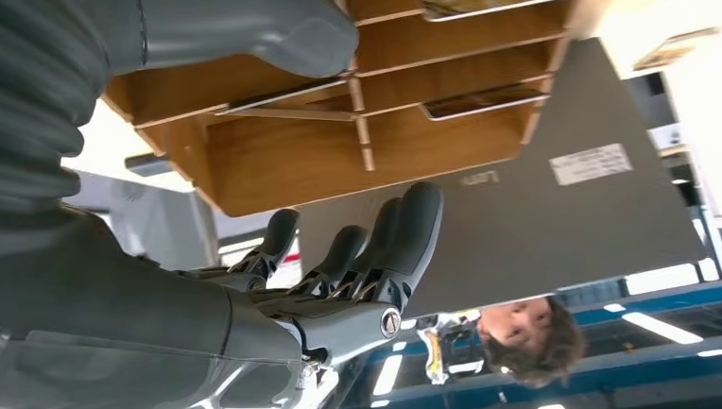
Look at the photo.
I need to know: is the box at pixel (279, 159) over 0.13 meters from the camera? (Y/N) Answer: Y
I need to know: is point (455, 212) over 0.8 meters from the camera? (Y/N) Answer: N
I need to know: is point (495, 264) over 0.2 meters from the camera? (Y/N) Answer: Y
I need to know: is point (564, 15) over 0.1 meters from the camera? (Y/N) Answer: Y
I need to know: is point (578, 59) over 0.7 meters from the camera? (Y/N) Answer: N
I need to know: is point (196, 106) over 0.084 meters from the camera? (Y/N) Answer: Y
